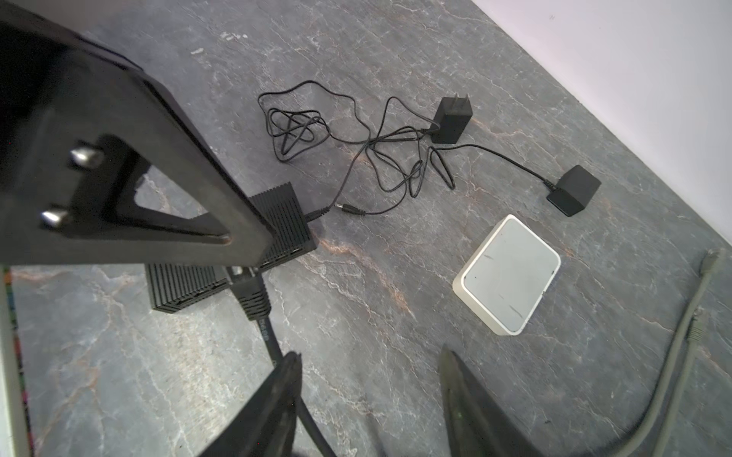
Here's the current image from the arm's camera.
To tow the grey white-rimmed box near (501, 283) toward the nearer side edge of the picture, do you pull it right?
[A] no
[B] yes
B
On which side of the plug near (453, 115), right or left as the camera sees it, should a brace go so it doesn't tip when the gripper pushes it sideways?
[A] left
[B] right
B
